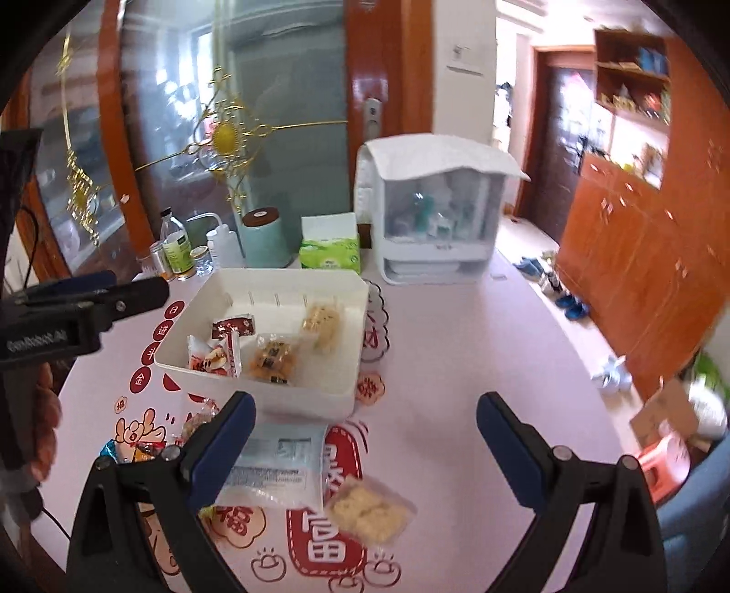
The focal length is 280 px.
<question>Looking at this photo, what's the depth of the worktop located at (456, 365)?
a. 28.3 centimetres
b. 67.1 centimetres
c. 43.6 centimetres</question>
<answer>c.</answer>
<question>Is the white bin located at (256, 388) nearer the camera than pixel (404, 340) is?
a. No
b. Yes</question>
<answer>b.</answer>
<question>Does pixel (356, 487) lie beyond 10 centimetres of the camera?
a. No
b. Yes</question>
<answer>b.</answer>
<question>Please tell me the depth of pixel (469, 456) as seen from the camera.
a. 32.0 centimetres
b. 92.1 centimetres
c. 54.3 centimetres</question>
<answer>a.</answer>
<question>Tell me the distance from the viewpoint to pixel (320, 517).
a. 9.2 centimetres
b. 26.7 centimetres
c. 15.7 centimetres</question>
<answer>b.</answer>
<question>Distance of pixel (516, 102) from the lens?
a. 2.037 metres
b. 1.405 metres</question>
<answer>a.</answer>
